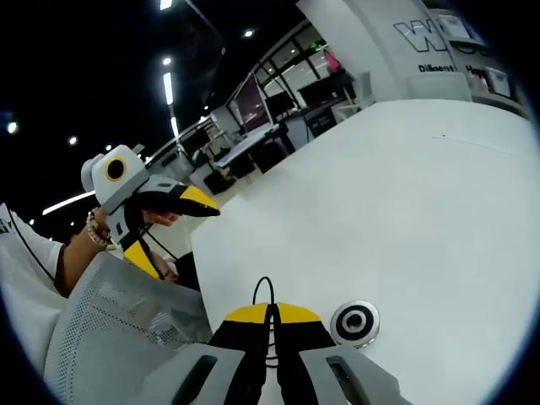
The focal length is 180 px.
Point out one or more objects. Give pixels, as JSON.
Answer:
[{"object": "ring", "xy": [262, 291]}]

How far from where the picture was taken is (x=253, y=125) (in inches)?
27.39

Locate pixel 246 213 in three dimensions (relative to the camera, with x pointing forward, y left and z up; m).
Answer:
(0.404, 0.059, 0.000)

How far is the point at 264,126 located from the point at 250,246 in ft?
1.621

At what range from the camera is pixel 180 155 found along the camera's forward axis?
3.554m

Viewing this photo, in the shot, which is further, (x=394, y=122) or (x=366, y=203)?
(x=394, y=122)

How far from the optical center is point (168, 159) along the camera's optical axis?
3.502m

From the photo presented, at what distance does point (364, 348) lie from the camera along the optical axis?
0.333 feet

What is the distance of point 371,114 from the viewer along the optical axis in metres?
0.533

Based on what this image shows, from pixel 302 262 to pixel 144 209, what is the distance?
220 millimetres

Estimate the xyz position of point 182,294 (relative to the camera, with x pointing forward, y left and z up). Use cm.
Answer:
(24.8, 14.9, -13.4)

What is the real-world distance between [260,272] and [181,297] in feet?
0.466

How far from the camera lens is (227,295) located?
0.758ft

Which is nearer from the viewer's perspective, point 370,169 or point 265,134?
point 370,169

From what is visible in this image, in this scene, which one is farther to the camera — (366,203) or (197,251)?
(197,251)

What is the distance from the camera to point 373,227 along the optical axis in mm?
193

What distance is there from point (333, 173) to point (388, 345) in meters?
0.314

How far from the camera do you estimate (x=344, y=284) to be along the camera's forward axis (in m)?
0.161
